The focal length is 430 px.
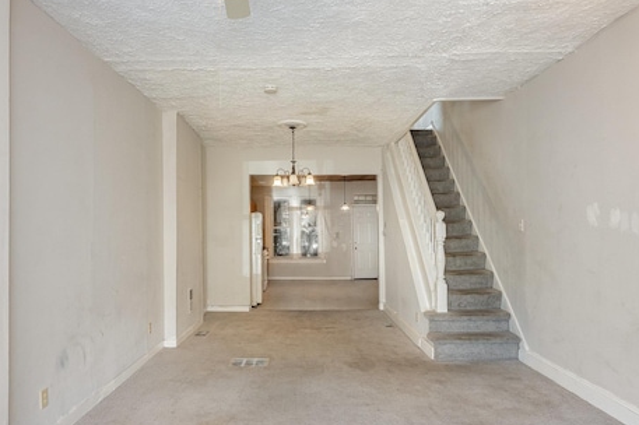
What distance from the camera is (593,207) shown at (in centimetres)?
334

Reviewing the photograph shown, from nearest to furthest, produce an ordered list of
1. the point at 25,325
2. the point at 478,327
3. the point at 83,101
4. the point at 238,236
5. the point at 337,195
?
the point at 25,325 → the point at 83,101 → the point at 478,327 → the point at 238,236 → the point at 337,195

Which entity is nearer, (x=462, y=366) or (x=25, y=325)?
(x=25, y=325)

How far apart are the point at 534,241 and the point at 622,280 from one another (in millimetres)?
1105

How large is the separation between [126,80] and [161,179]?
1279 millimetres

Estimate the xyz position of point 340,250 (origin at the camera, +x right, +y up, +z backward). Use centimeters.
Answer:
(59, -116, -1277)

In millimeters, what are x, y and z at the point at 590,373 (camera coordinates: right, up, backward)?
(2058, -1237, -3347)

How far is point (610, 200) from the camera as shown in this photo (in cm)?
317

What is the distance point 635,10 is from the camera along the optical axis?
2931 millimetres

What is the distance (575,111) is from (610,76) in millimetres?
399

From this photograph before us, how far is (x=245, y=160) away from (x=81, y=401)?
4774 millimetres

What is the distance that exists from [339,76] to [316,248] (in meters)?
9.47

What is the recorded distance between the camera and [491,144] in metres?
5.07

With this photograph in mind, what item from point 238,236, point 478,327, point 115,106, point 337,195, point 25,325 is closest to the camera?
point 25,325

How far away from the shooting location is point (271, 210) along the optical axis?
1325cm

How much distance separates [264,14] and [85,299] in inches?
92.9

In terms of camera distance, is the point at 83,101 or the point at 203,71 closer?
the point at 83,101

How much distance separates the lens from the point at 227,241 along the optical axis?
7.01 metres

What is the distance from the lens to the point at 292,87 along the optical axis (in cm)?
416

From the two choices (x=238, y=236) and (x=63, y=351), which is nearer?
(x=63, y=351)

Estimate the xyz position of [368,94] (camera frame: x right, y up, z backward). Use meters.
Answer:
(0.49, 1.21, -4.46)

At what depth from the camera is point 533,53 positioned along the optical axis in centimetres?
355

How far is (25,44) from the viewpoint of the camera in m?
2.43
